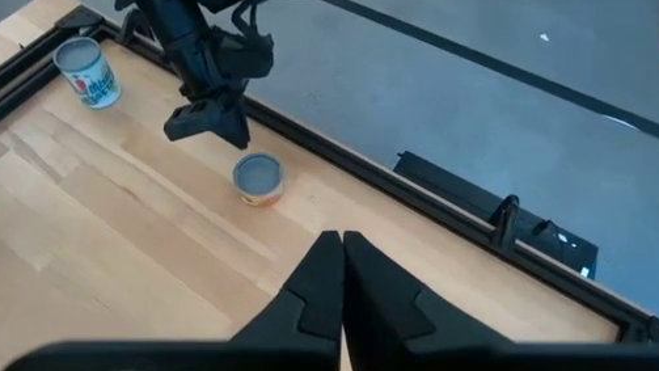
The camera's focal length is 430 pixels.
farther from camera (point (x=87, y=16) vs point (x=498, y=30)): point (x=498, y=30)
point (x=261, y=175) camera distance (cm): 55
distance between point (x=312, y=106) and point (x=261, y=175) (cm): 120
